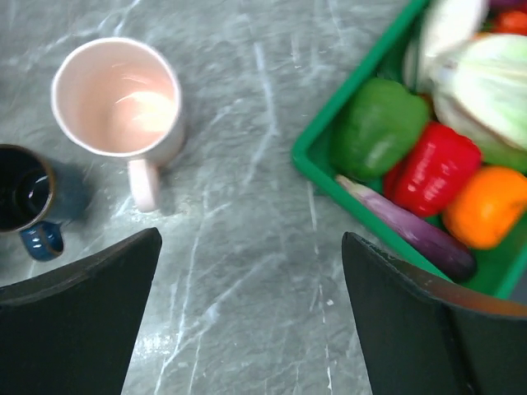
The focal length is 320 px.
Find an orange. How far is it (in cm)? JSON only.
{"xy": [486, 206], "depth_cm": 29.7}
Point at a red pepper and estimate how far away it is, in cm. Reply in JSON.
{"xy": [436, 169], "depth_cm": 29.4}
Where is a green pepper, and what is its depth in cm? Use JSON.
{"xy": [379, 127], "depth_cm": 28.4}
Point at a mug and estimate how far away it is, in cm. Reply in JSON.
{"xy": [115, 95], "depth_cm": 29.4}
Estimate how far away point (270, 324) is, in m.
0.323
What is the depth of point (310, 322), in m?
0.330
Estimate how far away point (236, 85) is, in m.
0.335
